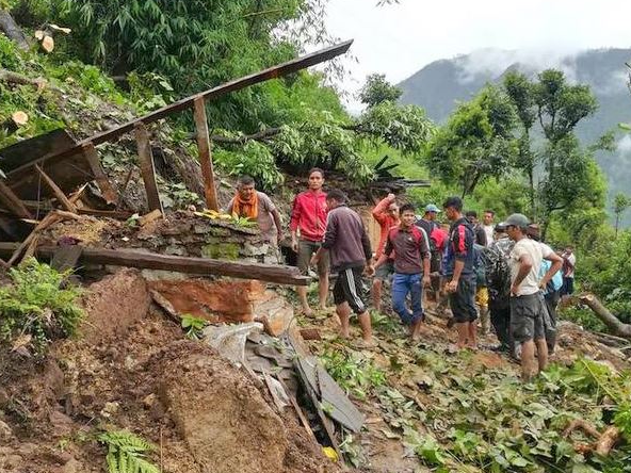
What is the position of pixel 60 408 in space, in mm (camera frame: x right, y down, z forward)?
(-1610, 1086, 3812)

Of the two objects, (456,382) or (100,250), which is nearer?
(100,250)

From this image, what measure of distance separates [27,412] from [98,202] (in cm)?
351

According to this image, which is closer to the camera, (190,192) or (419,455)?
(419,455)

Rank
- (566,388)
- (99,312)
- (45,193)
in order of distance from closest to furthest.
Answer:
(99,312) < (45,193) < (566,388)

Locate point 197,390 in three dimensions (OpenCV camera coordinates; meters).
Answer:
(-0.76, 0.99, 3.92)

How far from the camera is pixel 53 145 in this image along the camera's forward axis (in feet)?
18.9

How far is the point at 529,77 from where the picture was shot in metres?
23.8

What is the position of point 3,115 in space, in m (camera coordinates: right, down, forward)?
(-3.58, -1.39, 6.92)

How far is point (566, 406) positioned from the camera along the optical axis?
23.5ft

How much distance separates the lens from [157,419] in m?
3.92

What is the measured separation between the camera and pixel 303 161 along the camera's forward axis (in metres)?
14.0

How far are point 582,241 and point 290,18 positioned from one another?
45.0ft

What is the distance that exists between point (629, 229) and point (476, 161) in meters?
5.82

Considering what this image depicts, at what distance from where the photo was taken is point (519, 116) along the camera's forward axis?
2371 centimetres

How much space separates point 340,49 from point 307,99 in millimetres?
14819

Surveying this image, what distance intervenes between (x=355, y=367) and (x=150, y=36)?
9.65 m

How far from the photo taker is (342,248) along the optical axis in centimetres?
750

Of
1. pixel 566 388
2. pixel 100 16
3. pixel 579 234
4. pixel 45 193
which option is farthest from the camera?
pixel 579 234

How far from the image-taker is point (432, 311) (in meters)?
11.7

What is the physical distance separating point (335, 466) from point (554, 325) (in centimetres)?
596

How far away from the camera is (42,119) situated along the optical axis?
7325 millimetres

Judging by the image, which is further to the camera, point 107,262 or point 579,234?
point 579,234
